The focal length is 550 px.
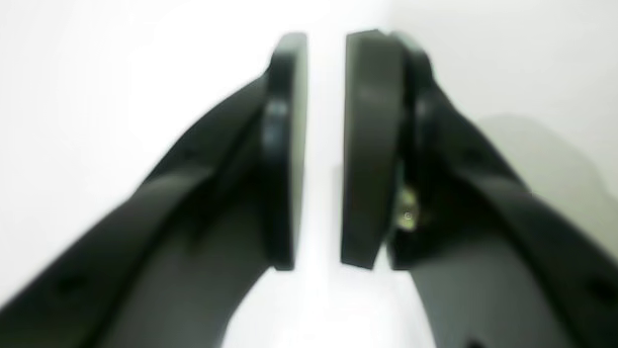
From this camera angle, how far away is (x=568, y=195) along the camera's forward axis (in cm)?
15.7

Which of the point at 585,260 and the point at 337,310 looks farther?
the point at 337,310

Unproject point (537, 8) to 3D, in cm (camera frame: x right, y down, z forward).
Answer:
(7.1, -5.1, 16.0)

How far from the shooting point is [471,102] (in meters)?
0.17

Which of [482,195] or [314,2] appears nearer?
[482,195]

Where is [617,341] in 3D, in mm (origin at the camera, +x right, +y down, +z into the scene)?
(31, 17, 56)

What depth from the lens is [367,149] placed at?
9.3cm

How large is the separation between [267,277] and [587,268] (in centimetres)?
12.9

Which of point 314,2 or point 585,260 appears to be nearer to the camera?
point 585,260

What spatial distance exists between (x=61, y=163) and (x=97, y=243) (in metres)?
0.15

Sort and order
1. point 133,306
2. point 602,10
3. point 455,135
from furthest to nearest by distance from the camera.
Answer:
point 602,10 > point 455,135 > point 133,306

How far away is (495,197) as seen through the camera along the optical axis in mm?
77

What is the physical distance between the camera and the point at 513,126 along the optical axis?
16.2 centimetres

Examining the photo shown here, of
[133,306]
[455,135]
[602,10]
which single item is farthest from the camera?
[602,10]

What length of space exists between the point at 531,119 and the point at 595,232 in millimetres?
37

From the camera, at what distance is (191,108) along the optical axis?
194 millimetres

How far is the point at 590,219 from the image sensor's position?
15.5 cm

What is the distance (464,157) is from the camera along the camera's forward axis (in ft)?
0.28

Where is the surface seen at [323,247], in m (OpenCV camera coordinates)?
(0.005, 0.023, 0.178)

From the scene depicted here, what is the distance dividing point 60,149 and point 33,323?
0.539ft

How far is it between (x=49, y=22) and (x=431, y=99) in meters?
0.18

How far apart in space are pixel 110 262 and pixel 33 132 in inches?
6.63

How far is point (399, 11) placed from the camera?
6.81 inches
